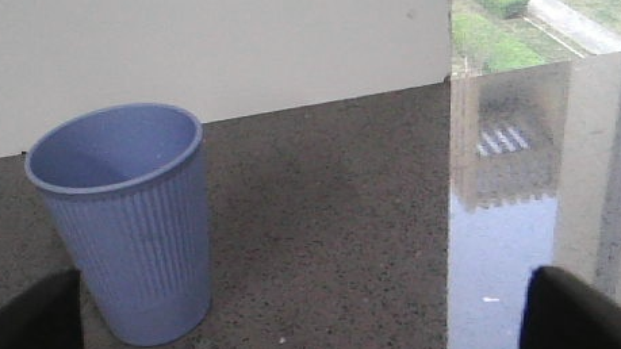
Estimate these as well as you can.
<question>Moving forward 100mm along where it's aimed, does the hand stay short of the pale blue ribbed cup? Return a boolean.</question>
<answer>true</answer>
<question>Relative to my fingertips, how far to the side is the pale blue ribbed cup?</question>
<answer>99mm left</answer>
